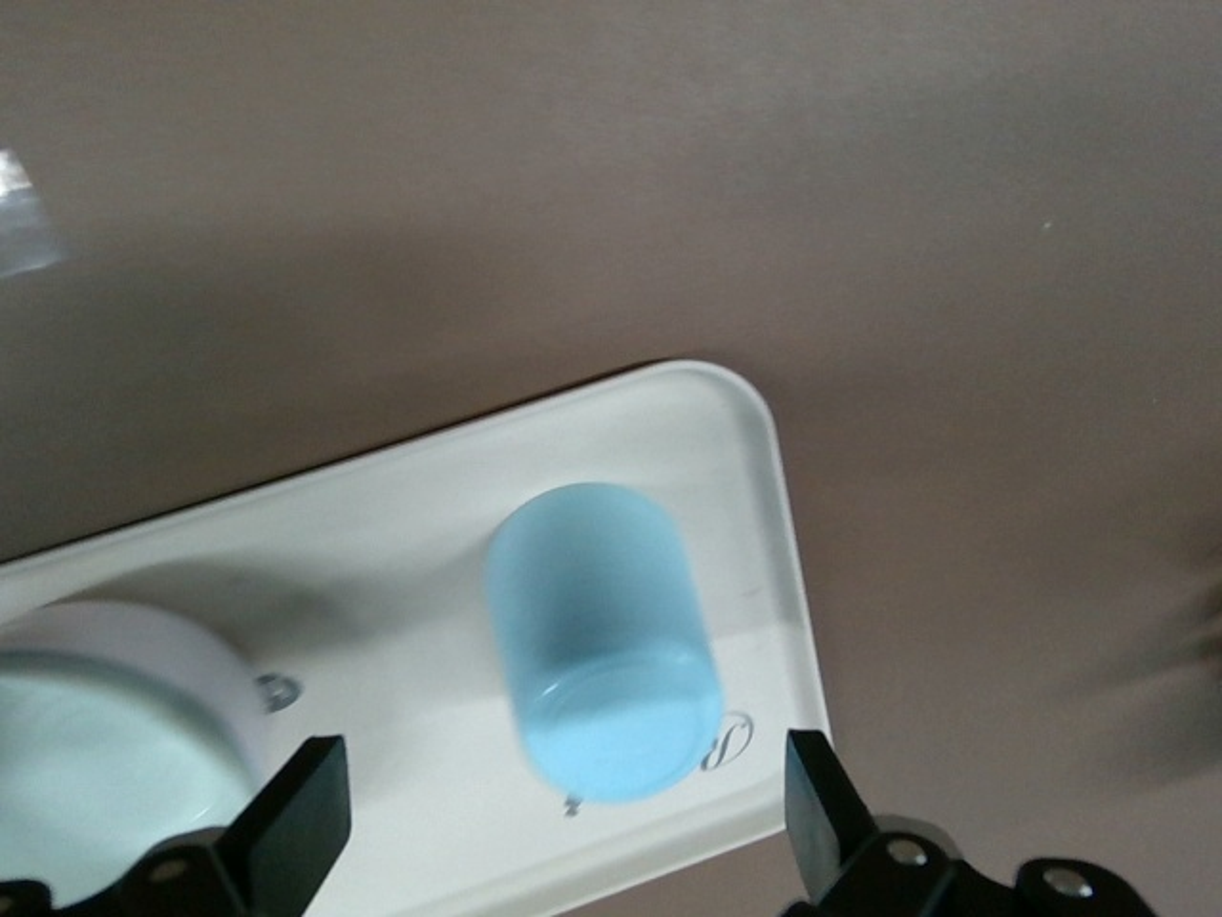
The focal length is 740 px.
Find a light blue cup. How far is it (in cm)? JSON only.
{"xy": [592, 591], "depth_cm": 21.2}
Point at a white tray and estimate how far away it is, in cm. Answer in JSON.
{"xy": [337, 572], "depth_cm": 25.9}
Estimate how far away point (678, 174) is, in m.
0.234
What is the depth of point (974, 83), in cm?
24.0
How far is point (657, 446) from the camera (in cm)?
26.5
